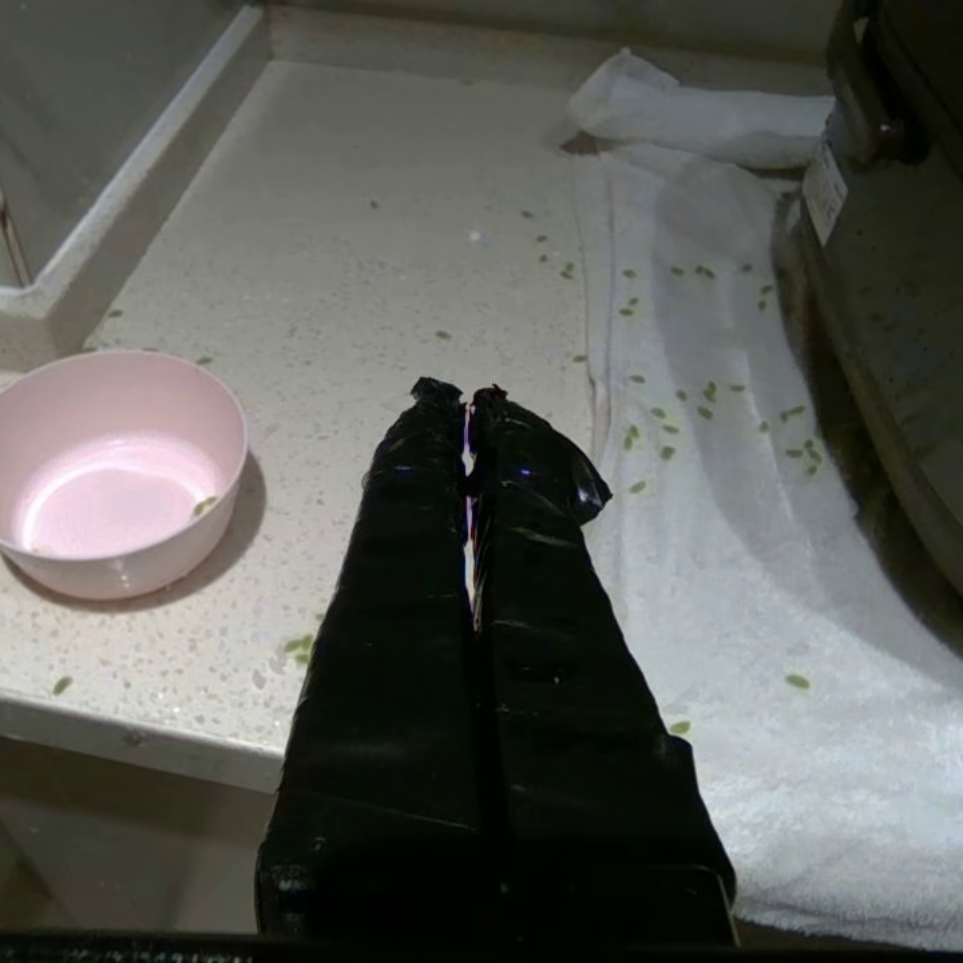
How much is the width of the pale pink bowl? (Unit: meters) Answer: 0.117 m
